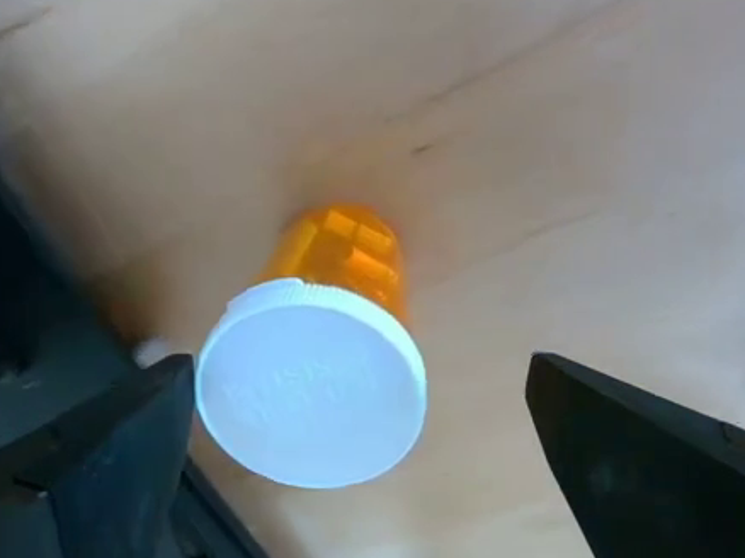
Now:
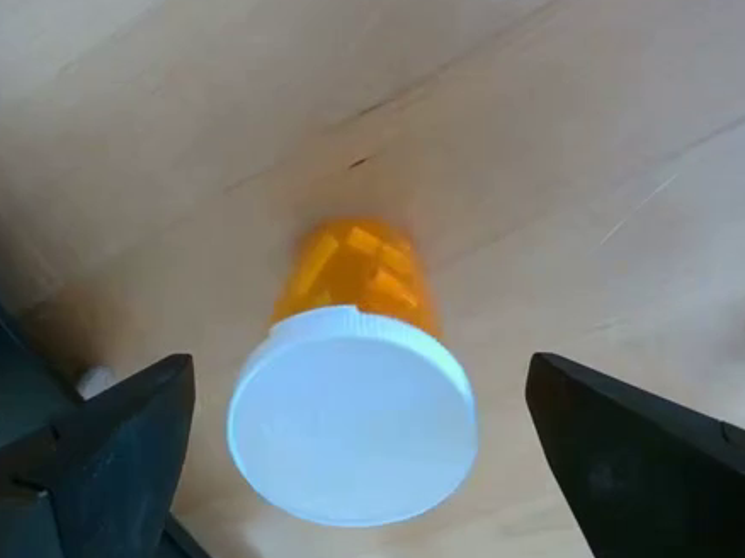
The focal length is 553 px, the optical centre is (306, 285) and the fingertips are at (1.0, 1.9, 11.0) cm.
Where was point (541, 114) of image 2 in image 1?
[589, 117]
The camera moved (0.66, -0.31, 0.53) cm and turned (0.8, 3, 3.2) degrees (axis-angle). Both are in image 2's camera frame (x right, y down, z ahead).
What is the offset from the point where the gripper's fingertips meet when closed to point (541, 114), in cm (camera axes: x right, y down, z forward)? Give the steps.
Same point in image 1: (589, 117)
Lens distortion: small
With the camera's turn undone = (589, 117) rotated by (-0.8, -3, -3.2) degrees = (543, 115)
Shift in x = 543 - 541 = 2 px, too small to triangulate
Depth ≈ 13.5 cm
Right of the camera = (x - centre x) × depth / focal length = (541 - 306) × 13.5 / 553 = 5.7 cm
Down from the camera = (y - centre y) × depth / focal length = (114 - 285) × 13.5 / 553 = -4.2 cm
From the fingertips = (right, down, depth) - fingertips = (5.7, -4.2, 13.5) - (1.0, 1.9, 11.0) = (4.7, -6.1, 2.5) cm
If I closed now, would that point be between the fingertips? no
